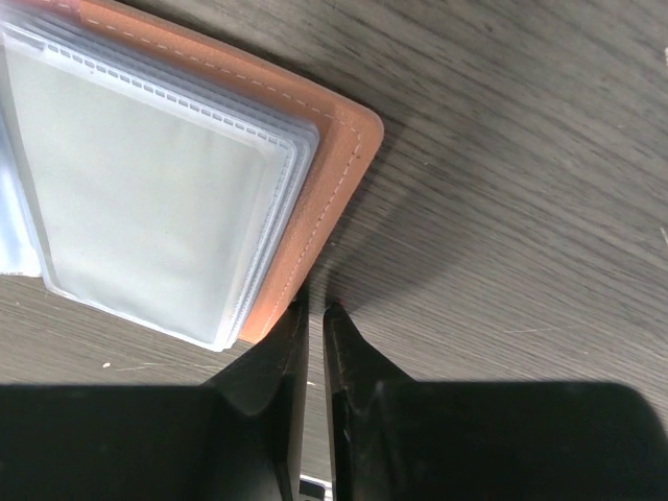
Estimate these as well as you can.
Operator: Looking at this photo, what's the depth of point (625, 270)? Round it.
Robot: around 5 in
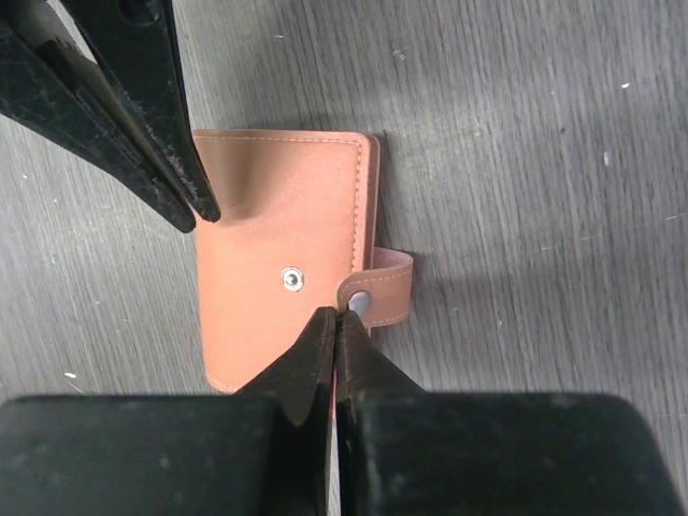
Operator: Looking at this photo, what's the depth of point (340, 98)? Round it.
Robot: around 7 in
